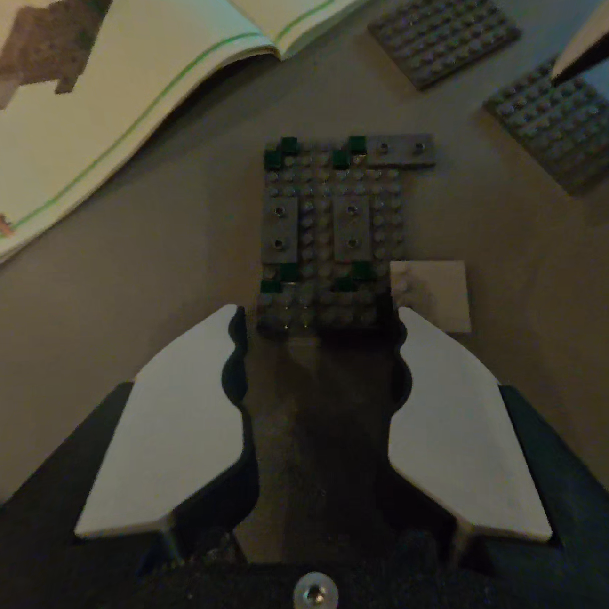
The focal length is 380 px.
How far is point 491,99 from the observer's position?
19.3 cm

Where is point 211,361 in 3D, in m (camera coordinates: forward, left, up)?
(0.098, 0.024, -0.016)

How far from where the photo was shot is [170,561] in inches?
2.43

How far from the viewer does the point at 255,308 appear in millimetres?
170

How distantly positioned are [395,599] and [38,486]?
62mm

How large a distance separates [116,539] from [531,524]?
0.218 feet

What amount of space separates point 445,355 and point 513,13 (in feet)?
0.709

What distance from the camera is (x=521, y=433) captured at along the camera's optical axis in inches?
2.94

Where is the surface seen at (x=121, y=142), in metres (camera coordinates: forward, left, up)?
(0.191, 0.085, 0.074)

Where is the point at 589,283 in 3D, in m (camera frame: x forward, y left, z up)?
(0.164, -0.128, 0.008)

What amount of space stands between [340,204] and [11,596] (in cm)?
16.2

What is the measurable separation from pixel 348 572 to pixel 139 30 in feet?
0.779

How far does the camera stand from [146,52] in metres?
0.194

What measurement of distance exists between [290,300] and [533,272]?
110mm

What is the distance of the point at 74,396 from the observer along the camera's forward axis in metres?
0.163

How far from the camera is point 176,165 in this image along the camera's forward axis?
0.195 metres

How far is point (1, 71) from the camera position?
0.212 metres

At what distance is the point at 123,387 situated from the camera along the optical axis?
89 mm
